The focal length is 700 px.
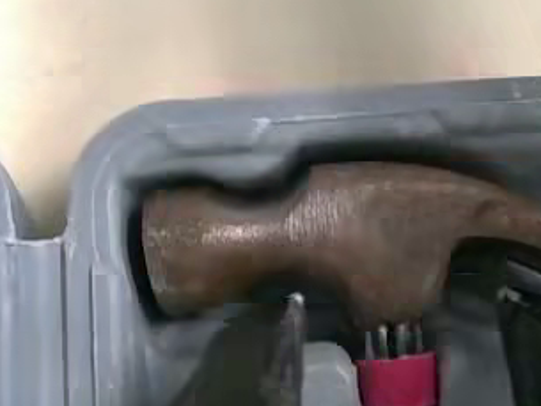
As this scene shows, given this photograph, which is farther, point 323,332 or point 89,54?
point 89,54

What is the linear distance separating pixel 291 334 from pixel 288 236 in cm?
1.5

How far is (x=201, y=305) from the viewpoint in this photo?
4.08 inches

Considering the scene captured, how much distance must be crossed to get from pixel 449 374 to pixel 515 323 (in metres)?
0.014

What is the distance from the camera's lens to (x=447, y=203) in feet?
0.327

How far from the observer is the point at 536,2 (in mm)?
127

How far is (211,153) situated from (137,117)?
12mm

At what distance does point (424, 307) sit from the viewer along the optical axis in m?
0.100

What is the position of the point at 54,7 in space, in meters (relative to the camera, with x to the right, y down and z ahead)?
(-0.038, -0.035, 0.131)

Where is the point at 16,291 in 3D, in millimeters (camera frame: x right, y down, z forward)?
(-35, 13, 100)

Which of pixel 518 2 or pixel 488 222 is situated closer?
pixel 488 222

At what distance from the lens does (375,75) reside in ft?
0.412

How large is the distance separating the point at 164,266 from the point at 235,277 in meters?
0.010

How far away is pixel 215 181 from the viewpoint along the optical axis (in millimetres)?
106

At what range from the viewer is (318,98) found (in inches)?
4.18

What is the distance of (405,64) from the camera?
0.126 meters

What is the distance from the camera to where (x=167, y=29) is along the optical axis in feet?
0.421

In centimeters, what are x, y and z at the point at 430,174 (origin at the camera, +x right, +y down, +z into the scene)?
(2.4, -0.4, 10.2)

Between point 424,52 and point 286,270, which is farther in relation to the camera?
point 424,52

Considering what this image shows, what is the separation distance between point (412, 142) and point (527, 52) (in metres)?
0.037

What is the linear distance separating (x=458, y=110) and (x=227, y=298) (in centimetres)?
4.5
